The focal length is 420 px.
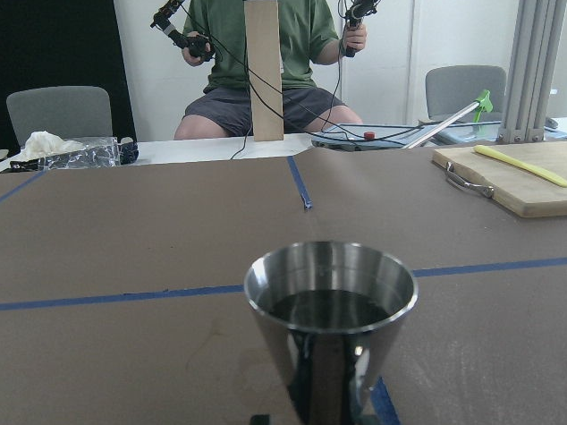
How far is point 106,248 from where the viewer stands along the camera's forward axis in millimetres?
411

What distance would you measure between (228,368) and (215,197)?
1.015 feet

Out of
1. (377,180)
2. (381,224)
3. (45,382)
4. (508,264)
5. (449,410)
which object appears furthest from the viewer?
(377,180)

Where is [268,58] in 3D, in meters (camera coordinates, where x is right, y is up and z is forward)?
(-0.043, 0.449, 1.215)

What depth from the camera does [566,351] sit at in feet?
0.813

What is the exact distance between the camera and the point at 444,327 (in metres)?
0.275

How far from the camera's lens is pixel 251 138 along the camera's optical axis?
136.1 centimetres

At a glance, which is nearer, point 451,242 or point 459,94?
point 451,242

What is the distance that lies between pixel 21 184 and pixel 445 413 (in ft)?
2.128

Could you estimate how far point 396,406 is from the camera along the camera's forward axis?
21.7 cm

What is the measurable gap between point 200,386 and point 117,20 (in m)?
2.473

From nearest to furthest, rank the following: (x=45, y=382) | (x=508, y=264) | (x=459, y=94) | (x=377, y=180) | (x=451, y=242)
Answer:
(x=45, y=382) < (x=508, y=264) < (x=451, y=242) < (x=377, y=180) < (x=459, y=94)

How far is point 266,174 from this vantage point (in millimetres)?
614

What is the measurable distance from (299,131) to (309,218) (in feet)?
3.815

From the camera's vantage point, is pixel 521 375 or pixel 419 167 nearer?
pixel 521 375

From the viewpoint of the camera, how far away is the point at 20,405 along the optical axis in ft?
0.754

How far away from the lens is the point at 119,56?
2.277 meters

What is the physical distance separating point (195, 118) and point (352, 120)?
0.552 m

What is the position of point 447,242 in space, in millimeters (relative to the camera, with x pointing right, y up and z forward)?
(154, -28, 389)

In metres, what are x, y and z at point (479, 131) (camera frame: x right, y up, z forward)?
(0.548, 0.227, 1.161)

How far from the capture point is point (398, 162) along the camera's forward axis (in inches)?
25.23

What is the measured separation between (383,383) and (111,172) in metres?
0.569

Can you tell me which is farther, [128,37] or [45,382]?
[128,37]
